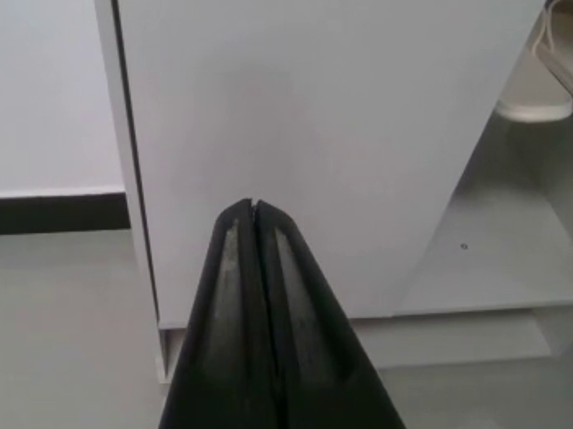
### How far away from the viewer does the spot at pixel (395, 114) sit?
Approximately 16.9 in

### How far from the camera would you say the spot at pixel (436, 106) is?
Approximately 16.9 in

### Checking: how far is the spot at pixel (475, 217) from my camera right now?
Approximately 31.3 in

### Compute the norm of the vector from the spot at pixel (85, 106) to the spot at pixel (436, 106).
Approximately 19.7 in

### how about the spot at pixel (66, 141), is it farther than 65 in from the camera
Nope

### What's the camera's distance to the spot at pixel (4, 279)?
Approximately 32.1 in

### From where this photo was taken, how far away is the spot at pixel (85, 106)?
Approximately 28.7 in

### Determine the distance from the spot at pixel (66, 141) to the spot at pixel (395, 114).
Approximately 20.8 in

